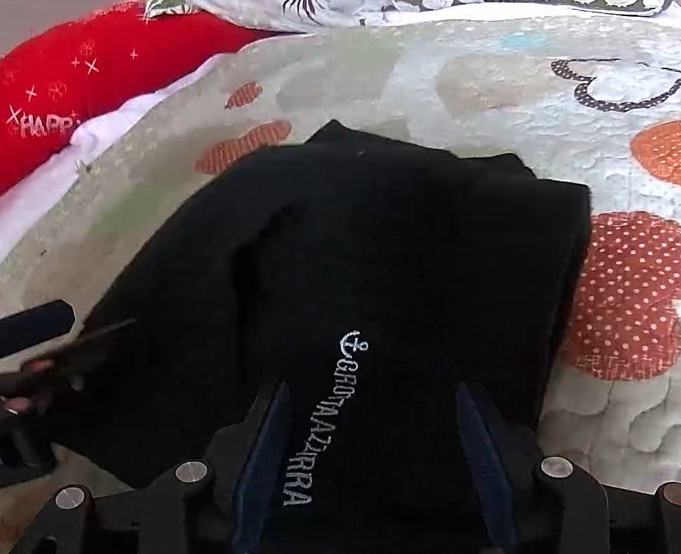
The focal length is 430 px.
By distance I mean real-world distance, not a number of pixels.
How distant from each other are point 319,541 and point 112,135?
651mm

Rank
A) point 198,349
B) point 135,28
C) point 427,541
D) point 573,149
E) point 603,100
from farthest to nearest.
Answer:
point 135,28 → point 603,100 → point 573,149 → point 198,349 → point 427,541

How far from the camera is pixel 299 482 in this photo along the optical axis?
0.116m

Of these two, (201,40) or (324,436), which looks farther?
(201,40)

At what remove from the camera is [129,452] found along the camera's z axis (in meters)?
0.129

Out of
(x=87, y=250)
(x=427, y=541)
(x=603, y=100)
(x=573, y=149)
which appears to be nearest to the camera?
(x=427, y=541)

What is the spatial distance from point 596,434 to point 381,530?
0.076 m

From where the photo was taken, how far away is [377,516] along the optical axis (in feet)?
0.362

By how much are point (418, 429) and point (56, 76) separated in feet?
2.698

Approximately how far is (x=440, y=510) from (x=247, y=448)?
0.061 m

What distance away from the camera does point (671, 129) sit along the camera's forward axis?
0.626 feet

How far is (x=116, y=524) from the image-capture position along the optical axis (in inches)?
2.52

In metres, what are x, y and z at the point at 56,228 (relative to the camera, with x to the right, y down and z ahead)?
(-0.310, -0.053, 0.392)

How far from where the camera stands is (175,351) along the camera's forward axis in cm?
15.4

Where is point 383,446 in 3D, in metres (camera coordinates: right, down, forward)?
(0.012, 0.050, 0.121)

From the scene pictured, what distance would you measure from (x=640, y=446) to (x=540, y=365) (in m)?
0.048

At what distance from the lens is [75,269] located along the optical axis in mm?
310

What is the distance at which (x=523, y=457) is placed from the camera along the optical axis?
0.253ft

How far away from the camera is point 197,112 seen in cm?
46.2

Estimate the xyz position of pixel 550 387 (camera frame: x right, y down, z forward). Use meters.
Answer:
(0.072, 0.039, 0.134)

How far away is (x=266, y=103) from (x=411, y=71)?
5.92 inches

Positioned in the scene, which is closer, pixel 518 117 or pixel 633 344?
pixel 633 344

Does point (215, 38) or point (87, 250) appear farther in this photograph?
point (215, 38)
